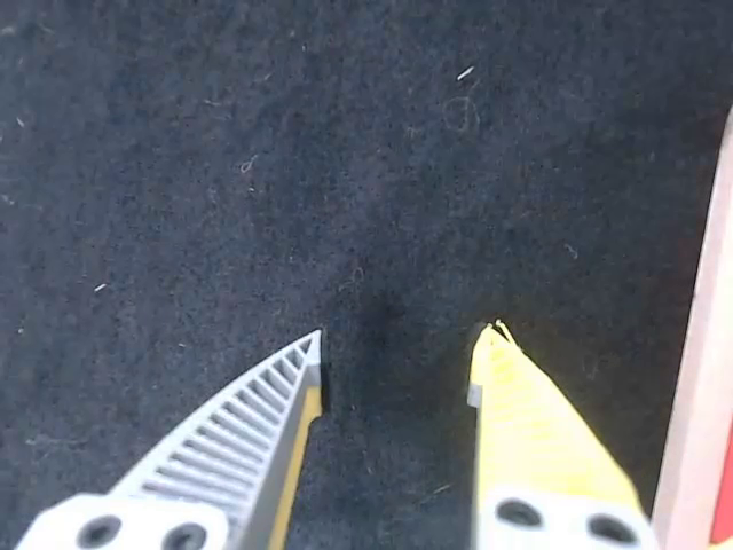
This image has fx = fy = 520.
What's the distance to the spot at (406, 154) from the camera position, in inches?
6 inches.

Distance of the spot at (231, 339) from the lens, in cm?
15 centimetres, roughly.

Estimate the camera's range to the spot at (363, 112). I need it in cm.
The depth is 14 centimetres.

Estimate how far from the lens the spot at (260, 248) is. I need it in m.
The camera is 0.15 metres from the spot at (260, 248).

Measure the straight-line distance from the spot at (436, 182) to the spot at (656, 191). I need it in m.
Straight line: 0.06 metres.

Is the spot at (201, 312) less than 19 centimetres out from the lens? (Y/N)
Y

